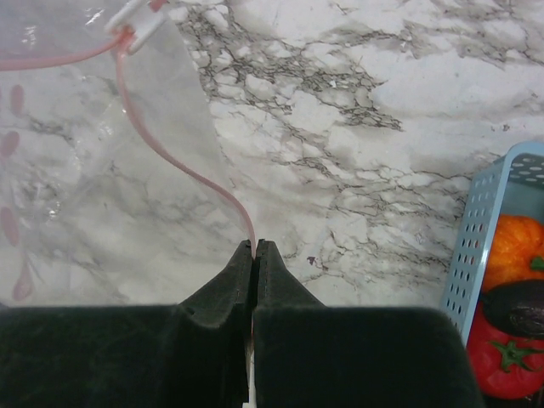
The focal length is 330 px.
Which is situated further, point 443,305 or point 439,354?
point 443,305

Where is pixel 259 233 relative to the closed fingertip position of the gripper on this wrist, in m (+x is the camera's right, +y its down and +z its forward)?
(-0.011, 0.010, 0.224)

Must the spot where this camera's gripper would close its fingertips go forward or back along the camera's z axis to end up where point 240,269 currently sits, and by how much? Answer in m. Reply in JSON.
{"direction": "back", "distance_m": 0.040}

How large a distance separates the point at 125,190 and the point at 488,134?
0.411 m

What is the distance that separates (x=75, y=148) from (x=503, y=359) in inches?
19.68

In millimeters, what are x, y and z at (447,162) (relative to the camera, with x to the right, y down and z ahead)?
(182, -46, 349)

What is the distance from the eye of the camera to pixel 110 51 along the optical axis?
1.356 feet

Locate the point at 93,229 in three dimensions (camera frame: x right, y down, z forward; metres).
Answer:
(-0.221, 0.028, 0.402)

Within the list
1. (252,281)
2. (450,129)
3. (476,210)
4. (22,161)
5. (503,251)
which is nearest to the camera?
(252,281)

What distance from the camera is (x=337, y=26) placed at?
375mm

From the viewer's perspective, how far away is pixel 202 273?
14.94 inches

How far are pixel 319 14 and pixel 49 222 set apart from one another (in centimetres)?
41.0

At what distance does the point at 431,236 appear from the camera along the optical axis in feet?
1.138

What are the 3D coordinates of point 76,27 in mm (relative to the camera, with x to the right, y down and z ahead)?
(-254, -229, 420)

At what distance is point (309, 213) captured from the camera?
366 mm

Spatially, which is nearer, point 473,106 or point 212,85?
point 473,106

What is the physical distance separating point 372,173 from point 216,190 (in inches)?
6.90

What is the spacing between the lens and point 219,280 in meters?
0.098

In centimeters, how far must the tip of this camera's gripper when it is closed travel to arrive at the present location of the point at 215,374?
9.5

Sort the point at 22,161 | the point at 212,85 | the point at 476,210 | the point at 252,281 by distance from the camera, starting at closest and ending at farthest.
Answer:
1. the point at 252,281
2. the point at 476,210
3. the point at 212,85
4. the point at 22,161

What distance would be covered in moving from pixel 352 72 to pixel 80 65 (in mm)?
339

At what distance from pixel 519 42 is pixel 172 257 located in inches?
17.46

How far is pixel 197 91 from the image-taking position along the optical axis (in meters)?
0.395

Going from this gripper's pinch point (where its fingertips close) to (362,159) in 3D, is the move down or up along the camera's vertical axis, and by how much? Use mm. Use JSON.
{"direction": "up", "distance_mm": 71}

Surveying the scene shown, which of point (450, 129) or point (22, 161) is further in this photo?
point (22, 161)

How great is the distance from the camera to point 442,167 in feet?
1.146

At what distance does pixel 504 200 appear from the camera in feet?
1.096
